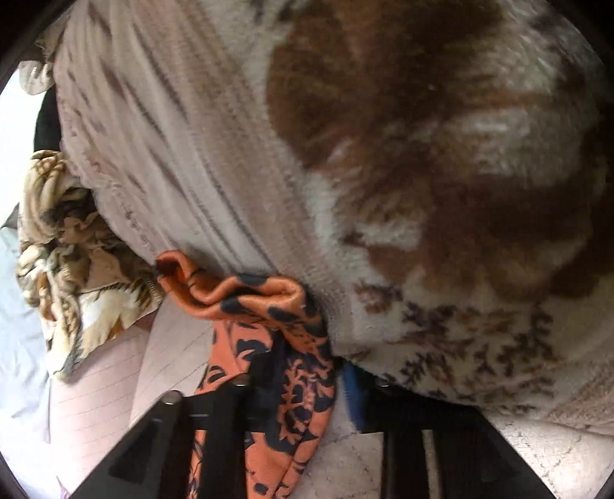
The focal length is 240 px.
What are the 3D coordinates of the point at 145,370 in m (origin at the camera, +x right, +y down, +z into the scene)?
(-0.335, 0.238, 0.366)

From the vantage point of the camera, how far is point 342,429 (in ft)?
0.378

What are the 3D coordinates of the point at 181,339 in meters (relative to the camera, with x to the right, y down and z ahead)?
(-0.185, 0.128, 0.303)

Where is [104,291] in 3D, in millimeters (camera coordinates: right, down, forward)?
(-409, 73, 350)

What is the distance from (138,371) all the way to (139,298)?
159mm

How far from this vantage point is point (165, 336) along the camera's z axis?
0.351 m

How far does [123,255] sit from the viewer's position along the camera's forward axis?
0.360 metres

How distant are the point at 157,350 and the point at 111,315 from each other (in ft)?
0.394

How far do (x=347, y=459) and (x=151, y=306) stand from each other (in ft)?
1.481

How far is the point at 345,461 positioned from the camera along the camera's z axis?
0.329 ft

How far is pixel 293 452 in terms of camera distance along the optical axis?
4.41 inches

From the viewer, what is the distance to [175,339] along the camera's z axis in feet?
1.037

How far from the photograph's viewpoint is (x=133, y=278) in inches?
14.87

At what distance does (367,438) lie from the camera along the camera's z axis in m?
0.104

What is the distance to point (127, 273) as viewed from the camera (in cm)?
36.8
